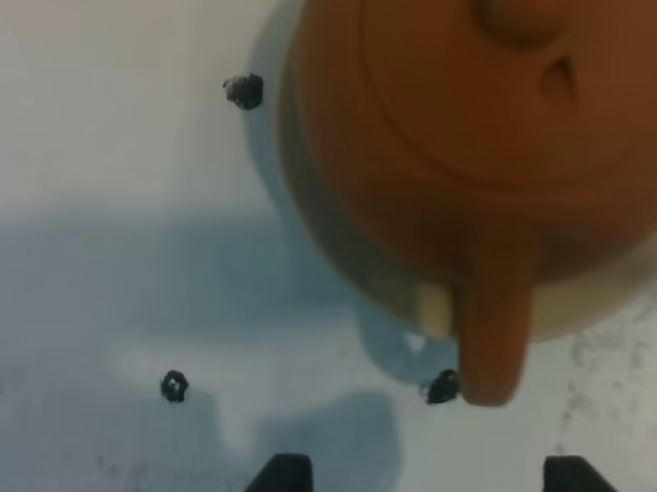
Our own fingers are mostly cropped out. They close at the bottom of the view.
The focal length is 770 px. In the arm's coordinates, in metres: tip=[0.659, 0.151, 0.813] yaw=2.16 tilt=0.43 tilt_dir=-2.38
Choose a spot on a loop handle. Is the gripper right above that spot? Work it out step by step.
Loop handle: pixel (493, 332)
Going straight down, the gripper lands at: (446, 423)
Gap right in the image ≈ 0.010 m
Gap up in the image ≈ 0.024 m
Image right, in the arm's axes = (cos(yaw), sin(yaw)) = (cos(2.16), sin(2.16)) = (-0.556, 0.831)
Image up, in the arm's axes = (-sin(yaw), cos(yaw)) = (-0.831, -0.556)
Move = gap right × image right + gap up × image up = 0.010 × (-0.556, 0.831) + 0.024 × (-0.831, -0.556) = (-0.026, -0.005) m
New position = tip + move = (0.659, 0.151) + (-0.026, -0.005) = (0.633, 0.146) m
Length of the move = √((-0.026)² + (-0.005)²) = 0.026 m
Lined up (within 0.02 m)? 0.026 ≥ 0.02, so no
